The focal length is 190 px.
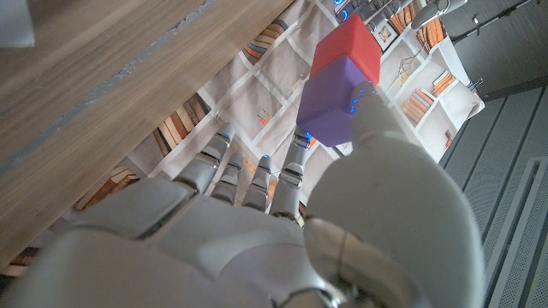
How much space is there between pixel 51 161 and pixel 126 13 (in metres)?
0.241

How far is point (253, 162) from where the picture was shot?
57.6 centimetres

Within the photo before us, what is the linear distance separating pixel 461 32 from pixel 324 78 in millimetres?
2102

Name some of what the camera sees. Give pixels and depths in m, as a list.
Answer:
- toy (340, 82): 0.123 m

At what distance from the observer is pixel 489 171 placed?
1.299 meters

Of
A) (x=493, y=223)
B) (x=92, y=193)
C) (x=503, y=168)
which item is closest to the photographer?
(x=92, y=193)

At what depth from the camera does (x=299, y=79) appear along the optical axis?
64.1 cm

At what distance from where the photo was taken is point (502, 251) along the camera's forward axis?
1021 mm

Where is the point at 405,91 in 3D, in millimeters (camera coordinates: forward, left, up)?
(752, -504, 250)

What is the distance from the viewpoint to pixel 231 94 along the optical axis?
0.577 m

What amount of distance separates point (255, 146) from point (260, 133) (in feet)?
0.138

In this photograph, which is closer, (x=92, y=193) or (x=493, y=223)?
(x=92, y=193)

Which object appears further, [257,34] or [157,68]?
[257,34]

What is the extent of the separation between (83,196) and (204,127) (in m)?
0.318

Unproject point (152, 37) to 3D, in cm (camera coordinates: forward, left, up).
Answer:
(27.2, 17.7, 16.2)

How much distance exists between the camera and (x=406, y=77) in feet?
2.470

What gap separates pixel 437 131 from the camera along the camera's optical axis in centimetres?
79.4

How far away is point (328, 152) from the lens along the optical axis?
2.148ft
